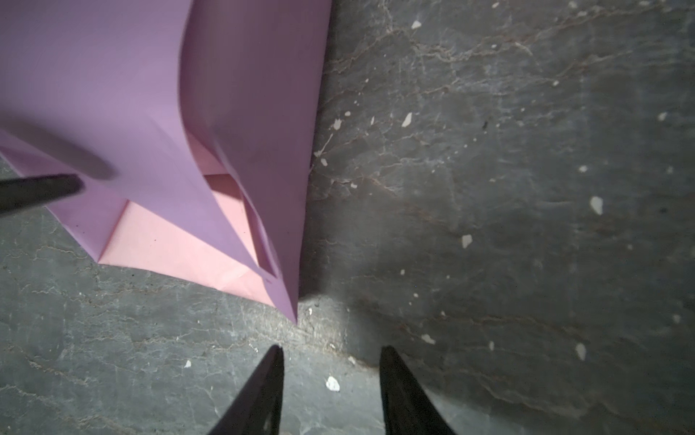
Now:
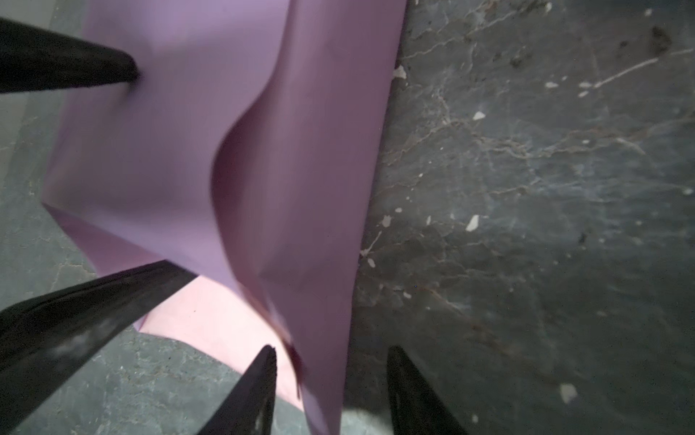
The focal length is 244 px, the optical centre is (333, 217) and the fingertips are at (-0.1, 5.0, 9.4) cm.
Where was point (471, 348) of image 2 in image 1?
[402, 220]
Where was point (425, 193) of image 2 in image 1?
[370, 96]
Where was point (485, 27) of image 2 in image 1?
out of view
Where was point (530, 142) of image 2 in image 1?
[454, 48]
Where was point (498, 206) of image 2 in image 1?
[427, 104]
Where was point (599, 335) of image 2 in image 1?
[490, 196]
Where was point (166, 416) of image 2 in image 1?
[134, 326]
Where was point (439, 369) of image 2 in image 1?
[377, 240]
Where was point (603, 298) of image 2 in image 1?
[494, 169]
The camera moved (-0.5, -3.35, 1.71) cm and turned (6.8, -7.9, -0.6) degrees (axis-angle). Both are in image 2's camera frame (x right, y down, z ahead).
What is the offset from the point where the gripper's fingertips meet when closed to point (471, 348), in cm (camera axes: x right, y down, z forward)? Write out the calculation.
In image 1: (402, 220)
Lens distortion: small
With the camera's turn undone = (402, 220) rotated by (-6.8, 7.9, 0.6) degrees = (441, 251)
Shift in y = 251 - 348 = -97 px
Pixels from centre = 251 - 217 = 34 px
Depth = (focal length * move down - pixels from centre * move ahead) / shift = (244 * (-3.35) - 34 * 1.71) / (-97) = (-817.4 - 58.14) / (-97) = -875.54 / (-97) = 9.0 cm
Right of the camera: about 5.2 cm
Down from the camera: about 4.6 cm
From the fingertips = (right, down, depth) - fingertips = (5.2, 4.6, 9.0) - (-0.1, 5.0, 9.4) = (5.3, -0.4, -0.4) cm
Between the fingers? no
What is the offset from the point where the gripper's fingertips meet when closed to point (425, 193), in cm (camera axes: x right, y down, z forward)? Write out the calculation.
In image 1: (370, 96)
Lens distortion: small, but non-square pixels can throw off triangulation
Depth by eye: about 11.4 cm
Right of the camera = (x - centre x) * depth / focal length = (425 - 333) * 11.4 / 244 = 4.3 cm
Down from the camera = (y - centre y) * depth / focal length = (193 - 217) * 11.4 / 244 = -1.1 cm
From the fingertips = (right, down, depth) - fingertips = (4.3, -1.1, 11.4) - (-0.1, 5.0, 9.4) = (4.4, -6.1, 2.0) cm
Between the fingers? no
